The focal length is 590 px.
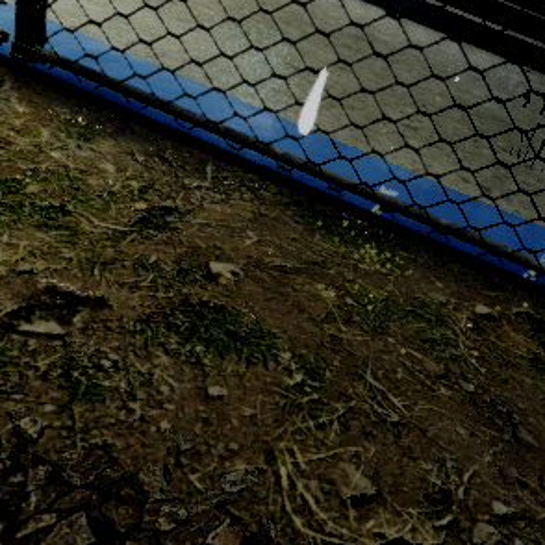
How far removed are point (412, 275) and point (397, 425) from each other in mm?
610

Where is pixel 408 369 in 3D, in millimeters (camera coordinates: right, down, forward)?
(314, 221, 1313)

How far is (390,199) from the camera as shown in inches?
71.9

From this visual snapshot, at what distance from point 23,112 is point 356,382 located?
1.36 metres

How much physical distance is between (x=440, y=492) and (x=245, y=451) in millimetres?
354

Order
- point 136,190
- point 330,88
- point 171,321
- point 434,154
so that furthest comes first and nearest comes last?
point 330,88
point 434,154
point 136,190
point 171,321

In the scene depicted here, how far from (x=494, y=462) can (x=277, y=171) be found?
1.16 m

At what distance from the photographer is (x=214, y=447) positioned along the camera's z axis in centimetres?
105

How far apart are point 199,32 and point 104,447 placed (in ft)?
8.69

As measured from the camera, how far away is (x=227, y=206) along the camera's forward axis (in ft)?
5.80

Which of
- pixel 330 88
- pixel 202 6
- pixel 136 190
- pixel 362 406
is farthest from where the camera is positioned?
pixel 202 6

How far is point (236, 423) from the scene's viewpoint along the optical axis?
3.60 feet

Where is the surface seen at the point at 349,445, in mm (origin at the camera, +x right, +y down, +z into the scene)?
(149, 320, 1099)

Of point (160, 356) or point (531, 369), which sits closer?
point (160, 356)

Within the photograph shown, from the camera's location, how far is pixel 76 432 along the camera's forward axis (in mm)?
1030

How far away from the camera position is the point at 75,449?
1.00m

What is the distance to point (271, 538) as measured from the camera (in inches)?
36.2

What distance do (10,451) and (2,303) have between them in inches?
14.1

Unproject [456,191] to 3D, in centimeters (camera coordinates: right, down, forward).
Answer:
(72, -31, 220)

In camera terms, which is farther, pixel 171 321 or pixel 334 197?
pixel 334 197

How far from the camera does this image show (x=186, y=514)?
35.9 inches

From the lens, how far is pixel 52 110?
2.04 meters

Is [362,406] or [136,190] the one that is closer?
[362,406]
